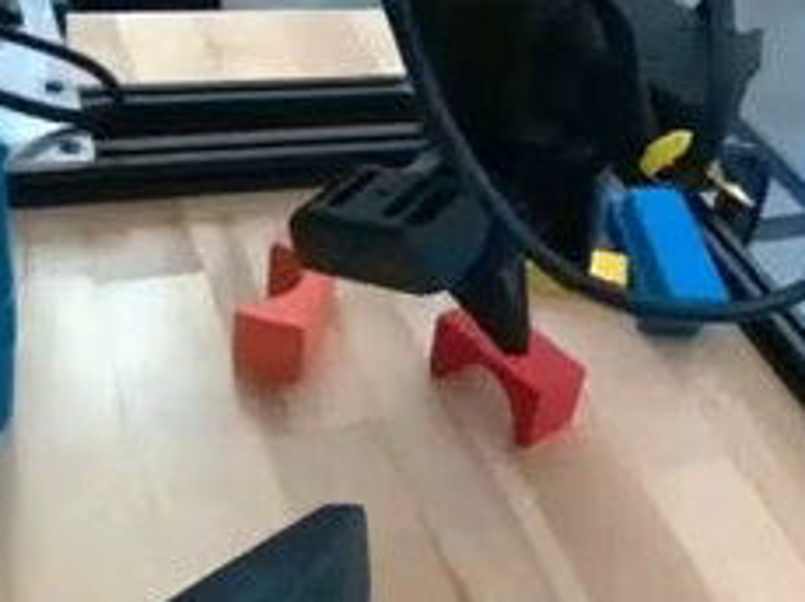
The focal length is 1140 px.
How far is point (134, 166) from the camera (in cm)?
53.0
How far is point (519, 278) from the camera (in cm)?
39.8
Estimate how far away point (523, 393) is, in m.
0.461
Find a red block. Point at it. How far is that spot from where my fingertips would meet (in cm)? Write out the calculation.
Where the fingertips would meet: at (640, 559), depth ~ 10.9 cm
Red block: at (519, 383), depth ~ 46.0 cm
Ahead = object depth - fingertip depth = 46.0 - 10.9 = 35.1 cm
Right of the fingertips ~ -1.5 cm
Down from the fingertips ~ -1.2 cm
Straight-line distance = sqrt(ahead**2 + right**2 + down**2) = sqrt(35.1**2 + (-1.5)**2 + (-1.2)**2) = 35.2 cm
